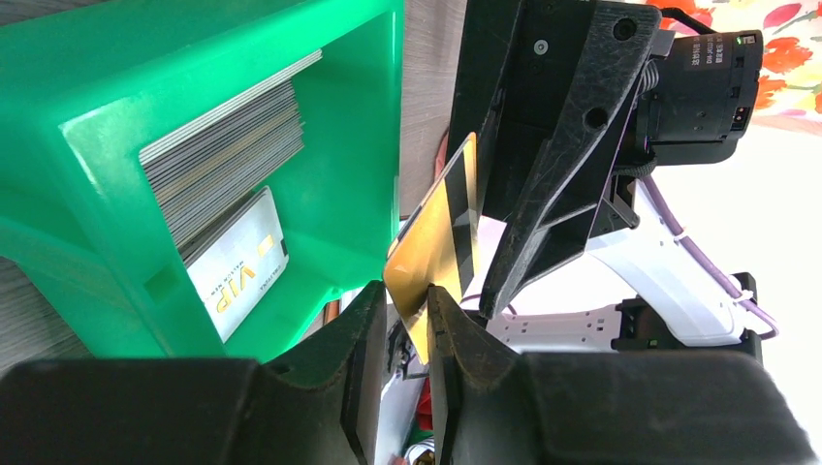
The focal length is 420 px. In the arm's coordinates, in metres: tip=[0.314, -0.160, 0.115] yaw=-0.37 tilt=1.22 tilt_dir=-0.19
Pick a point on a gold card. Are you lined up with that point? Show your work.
Gold card: at (435, 251)
Where the gripper would land if lowered vertically: (205, 230)
Gap right in the picture ~ 0.000 m
Gap up in the picture ~ 0.020 m (measured in the arm's xy plane; from this camera angle, the point appears below the landing spot)
Picture right, in the arm's axes = (cos(yaw), sin(yaw)) = (cos(-0.37), sin(-0.37)) = (0.932, -0.362)
Picture up, in the arm's axes = (-sin(yaw), cos(yaw)) = (0.362, 0.932)
Move = gap right * picture right + gap up * picture up = 0.000 * (0.932, -0.362) + 0.020 * (0.362, 0.932) = (0.007, 0.019) m
Goal = tip + move = (0.314, -0.160) + (0.007, 0.019) = (0.321, -0.141) m
Length of the move = sqrt(0.007**2 + 0.019**2) = 0.02025 m
Lined up (within 0.02 m)? 0.02025 >= 0.02, so no
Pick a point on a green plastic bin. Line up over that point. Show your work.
Green plastic bin: at (118, 67)
Where the gripper would land if lowered vertically: (205, 230)
Gap right in the picture ~ -0.048 m
Gap up in the picture ~ 0.089 m
Picture right, in the arm's axes = (cos(yaw), sin(yaw)) = (cos(-0.37), sin(-0.37)) = (0.932, -0.362)
Picture up, in the arm's axes = (-sin(yaw), cos(yaw)) = (0.362, 0.932)
Move = gap right * picture right + gap up * picture up = -0.048 * (0.932, -0.362) + 0.089 * (0.362, 0.932) = (-0.013, 0.100) m
Goal = tip + move = (0.314, -0.160) + (-0.013, 0.100) = (0.301, -0.060) m
Length of the move = sqrt((-0.013)**2 + 0.100**2) = 0.101 m
Lined up to begin with (within 0.02 m)? 0.101 >= 0.02, so no
